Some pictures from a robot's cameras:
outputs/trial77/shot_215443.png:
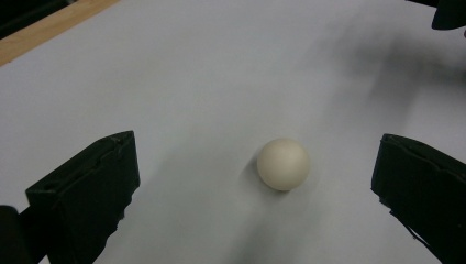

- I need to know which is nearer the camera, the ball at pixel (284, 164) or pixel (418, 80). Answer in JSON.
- {"value": "ball at pixel (284, 164)"}
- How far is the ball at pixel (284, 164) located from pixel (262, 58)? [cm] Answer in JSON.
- {"value_cm": 16.3}
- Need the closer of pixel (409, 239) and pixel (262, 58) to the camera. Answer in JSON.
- {"value": "pixel (409, 239)"}
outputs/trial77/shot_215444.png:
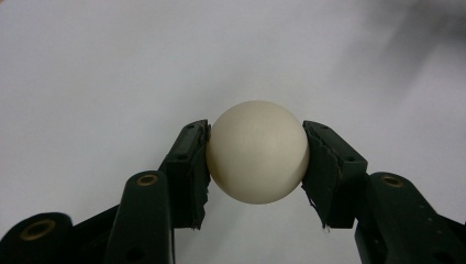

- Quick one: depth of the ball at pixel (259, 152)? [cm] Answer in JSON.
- {"value_cm": 7.1}
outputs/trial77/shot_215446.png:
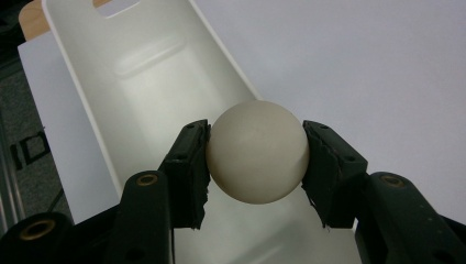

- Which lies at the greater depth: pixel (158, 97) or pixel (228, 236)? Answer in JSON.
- {"value": "pixel (158, 97)"}
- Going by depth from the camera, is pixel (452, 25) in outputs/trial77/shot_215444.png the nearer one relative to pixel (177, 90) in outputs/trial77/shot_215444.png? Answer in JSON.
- {"value": false}
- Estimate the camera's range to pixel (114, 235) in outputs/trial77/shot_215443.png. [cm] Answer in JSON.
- {"value_cm": 17.4}
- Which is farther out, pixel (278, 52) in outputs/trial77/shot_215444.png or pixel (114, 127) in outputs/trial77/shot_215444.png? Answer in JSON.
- {"value": "pixel (278, 52) in outputs/trial77/shot_215444.png"}
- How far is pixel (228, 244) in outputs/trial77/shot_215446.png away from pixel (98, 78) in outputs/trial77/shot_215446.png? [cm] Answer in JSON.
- {"value_cm": 19.2}
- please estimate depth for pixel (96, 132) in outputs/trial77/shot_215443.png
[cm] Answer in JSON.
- {"value_cm": 22.7}
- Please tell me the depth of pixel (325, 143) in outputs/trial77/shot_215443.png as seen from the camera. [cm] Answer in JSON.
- {"value_cm": 22.1}
